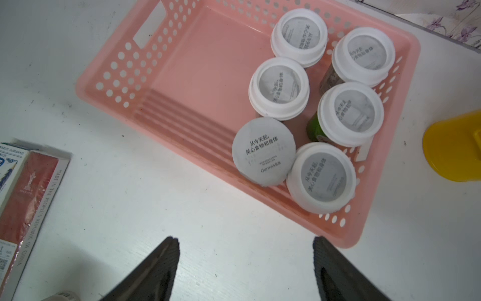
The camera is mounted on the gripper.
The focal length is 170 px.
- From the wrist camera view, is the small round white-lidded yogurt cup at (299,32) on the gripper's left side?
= No.
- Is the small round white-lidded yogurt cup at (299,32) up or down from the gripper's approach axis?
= Up.
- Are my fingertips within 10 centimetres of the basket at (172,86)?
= No.
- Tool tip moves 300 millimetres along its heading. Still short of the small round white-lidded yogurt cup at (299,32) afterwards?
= No.
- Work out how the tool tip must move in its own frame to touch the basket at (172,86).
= 11.7 centimetres left; 5.1 centimetres up; 23.2 centimetres forward.
